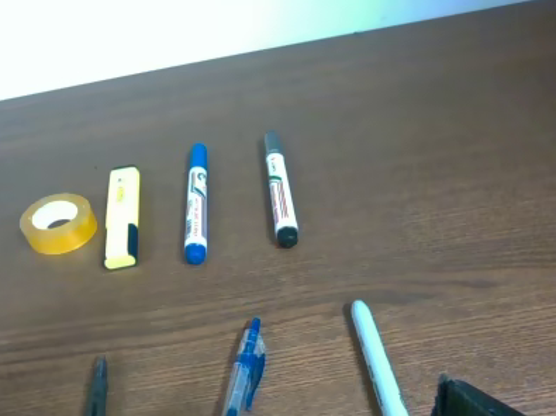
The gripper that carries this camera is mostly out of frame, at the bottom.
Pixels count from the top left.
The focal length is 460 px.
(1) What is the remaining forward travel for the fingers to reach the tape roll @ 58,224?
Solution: Roughly 26.2 cm ahead of the tips.
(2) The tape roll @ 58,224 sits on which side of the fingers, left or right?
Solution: The answer is left.
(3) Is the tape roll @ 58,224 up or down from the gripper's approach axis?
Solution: Move the gripper down.
